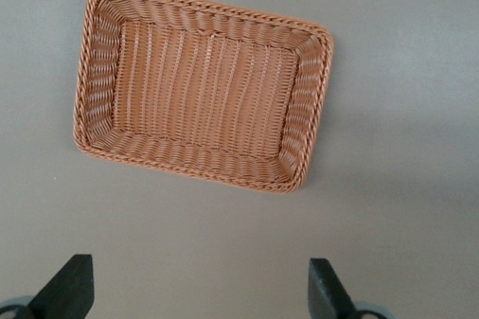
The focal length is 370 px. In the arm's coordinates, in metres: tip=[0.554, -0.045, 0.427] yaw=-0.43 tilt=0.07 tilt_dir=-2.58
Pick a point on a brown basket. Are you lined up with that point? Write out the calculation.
Brown basket: at (201, 88)
Where the gripper would land: (228, 140)
Error right in the picture ≈ -0.041 m
Error up in the picture ≈ 0.082 m
Picture right, in the arm's axes = (cos(yaw), sin(yaw)) = (cos(-0.43), sin(-0.43)) = (0.909, -0.417)
Picture up, in the arm's axes = (-sin(yaw), cos(yaw)) = (0.417, 0.909)
Move = error right · picture right + error up · picture up = -0.041 · (0.909, -0.417) + 0.082 · (0.417, 0.909) = (-0.003, 0.092) m
New position = tip + move = (0.554, -0.045) + (-0.003, 0.092) = (0.551, 0.047) m
Length of the move = √((-0.003)² + 0.092²) = 0.092 m
Lined up (within 0.02 m)? 0.092 ≥ 0.02, so no
